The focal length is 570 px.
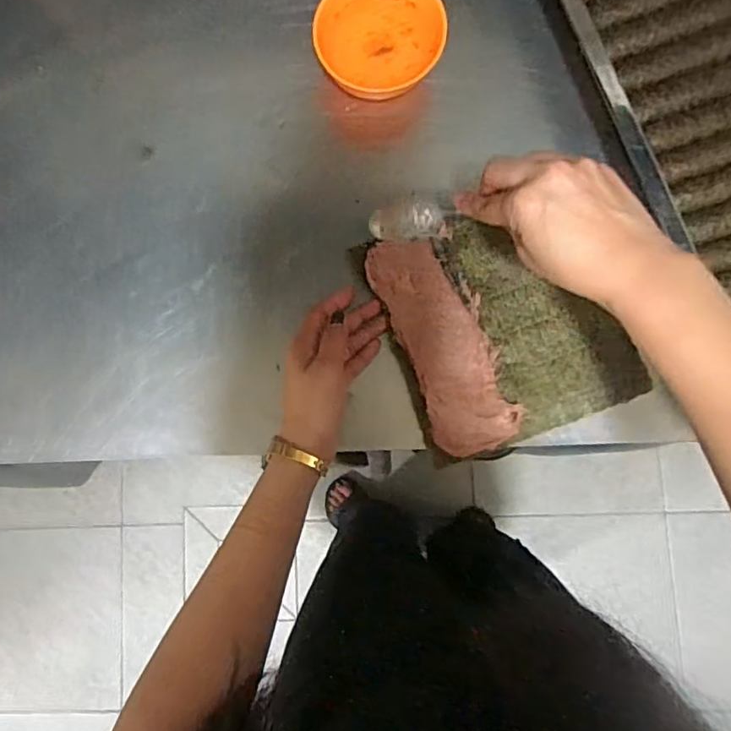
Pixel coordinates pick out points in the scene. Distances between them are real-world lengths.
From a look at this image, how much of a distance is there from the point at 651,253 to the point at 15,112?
524mm

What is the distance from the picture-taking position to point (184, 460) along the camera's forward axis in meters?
1.267

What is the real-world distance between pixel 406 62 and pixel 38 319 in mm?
389

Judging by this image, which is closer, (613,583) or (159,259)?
(159,259)

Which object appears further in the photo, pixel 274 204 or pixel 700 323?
pixel 274 204

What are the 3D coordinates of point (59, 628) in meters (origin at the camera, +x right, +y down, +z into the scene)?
(-0.705, 0.601, 1.219)

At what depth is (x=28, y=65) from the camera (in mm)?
483

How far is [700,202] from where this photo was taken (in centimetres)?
47.7

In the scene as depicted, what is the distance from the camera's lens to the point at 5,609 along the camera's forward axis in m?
1.190

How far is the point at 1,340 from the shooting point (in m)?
0.464

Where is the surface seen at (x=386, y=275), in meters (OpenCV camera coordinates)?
(0.014, -0.075, 0.476)

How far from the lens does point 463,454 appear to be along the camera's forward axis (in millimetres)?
461

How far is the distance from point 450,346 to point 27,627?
1270mm

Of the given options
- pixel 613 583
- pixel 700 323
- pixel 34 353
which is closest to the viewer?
pixel 700 323

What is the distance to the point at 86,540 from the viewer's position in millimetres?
1223

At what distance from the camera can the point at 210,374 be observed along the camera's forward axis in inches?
18.49

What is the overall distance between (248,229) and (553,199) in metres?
0.253

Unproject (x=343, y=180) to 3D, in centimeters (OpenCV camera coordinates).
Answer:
(-2.3, -16.0, 48.8)

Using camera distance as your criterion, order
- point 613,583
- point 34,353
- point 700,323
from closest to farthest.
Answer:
point 700,323, point 34,353, point 613,583

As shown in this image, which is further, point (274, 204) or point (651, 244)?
point (274, 204)

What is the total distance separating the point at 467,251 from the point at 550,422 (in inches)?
6.15

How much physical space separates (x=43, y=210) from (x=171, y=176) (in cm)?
12.0

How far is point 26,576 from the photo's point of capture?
119.6 centimetres
